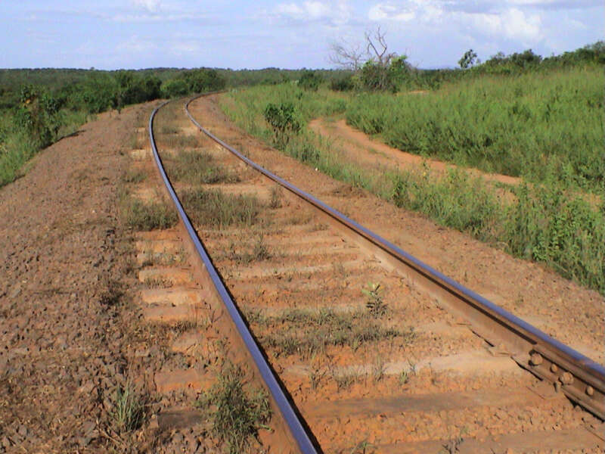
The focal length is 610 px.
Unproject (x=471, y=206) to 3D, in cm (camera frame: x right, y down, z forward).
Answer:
(229, -27, 823)

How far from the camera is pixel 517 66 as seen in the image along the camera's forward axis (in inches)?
1052

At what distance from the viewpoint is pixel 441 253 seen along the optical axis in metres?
6.53

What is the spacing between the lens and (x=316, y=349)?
419 cm

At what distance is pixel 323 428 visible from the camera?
3.37m

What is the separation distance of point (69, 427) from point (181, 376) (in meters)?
0.77

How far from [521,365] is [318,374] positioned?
54.0 inches

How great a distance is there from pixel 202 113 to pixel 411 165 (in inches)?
558

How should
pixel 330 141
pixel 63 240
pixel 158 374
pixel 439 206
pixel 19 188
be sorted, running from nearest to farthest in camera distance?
pixel 158 374 < pixel 63 240 < pixel 439 206 < pixel 19 188 < pixel 330 141

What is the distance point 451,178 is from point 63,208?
584cm

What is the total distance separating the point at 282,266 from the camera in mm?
5988

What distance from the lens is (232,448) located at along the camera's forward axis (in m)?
3.11

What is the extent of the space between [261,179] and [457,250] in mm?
4604

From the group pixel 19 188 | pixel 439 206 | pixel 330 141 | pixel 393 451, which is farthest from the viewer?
pixel 330 141

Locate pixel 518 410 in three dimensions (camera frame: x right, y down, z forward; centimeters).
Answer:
(127, 108, 358)

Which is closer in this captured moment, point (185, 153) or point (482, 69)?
point (185, 153)

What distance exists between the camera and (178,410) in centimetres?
357

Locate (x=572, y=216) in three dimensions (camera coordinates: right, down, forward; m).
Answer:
(3.16, -0.12, 7.11)

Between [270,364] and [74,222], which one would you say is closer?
[270,364]

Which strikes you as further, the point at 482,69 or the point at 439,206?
the point at 482,69

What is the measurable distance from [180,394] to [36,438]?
0.84 metres

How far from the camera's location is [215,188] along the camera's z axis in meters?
9.38

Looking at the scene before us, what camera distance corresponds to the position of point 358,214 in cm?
811
